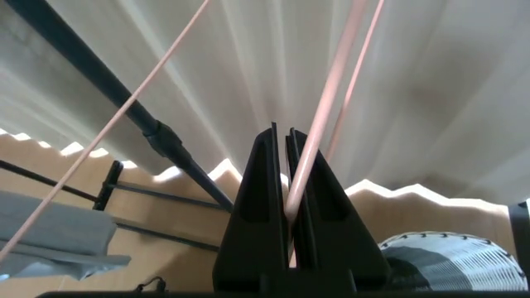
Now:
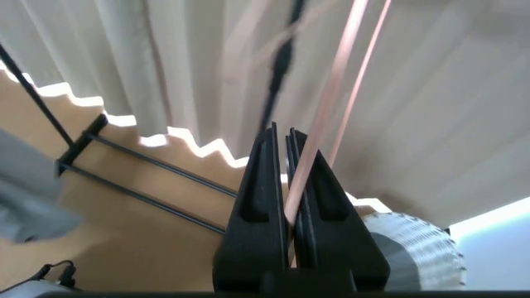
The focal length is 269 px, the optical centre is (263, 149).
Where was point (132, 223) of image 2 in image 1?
[164, 262]
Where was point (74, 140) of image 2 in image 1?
[96, 194]
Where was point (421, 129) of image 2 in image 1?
[446, 114]
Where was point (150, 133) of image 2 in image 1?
[160, 169]
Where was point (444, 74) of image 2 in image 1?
[451, 51]
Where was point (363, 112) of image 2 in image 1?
[361, 111]
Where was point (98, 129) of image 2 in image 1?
[116, 176]
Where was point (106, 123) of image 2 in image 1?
[121, 168]
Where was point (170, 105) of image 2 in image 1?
hidden
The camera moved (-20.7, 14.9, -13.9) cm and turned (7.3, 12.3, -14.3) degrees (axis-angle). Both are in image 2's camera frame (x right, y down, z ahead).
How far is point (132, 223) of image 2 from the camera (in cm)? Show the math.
Match in image 1: (164, 262)
Lens distortion: small
Without the rotation = (164, 262) rotated by (-7.3, -12.3, 14.3) degrees = (46, 280)
Disparity in x = 46 - 132 = -86 px
Pixels from centre = 46 - 263 = -217 px
Depth = (focal length × move right - pixels from centre × move ahead) / disparity = (269 × (-20.7) - (-217) × (-13.9)) / (-86) = (-5568.3 - 3016.3) / (-86) = -8584.6 / (-86) = 99.8 cm
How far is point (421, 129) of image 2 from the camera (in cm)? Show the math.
Match in image 1: (446, 114)
Lens distortion: small
Without the rotation = (446, 114) rotated by (-7.3, -12.3, 14.3) degrees = (370, 185)
Disparity in y = 185 - 129 = 56 px
Pixels from centre = 185 - 149 = 36 px
Depth = (focal length × move down - pixels from centre × move ahead) / disparity = (269 × 14.9 - 36 × (-13.9)) / 56 = (4008.1 - (-500.4)) / 56 = 4508.5 / 56 = 80.5 cm
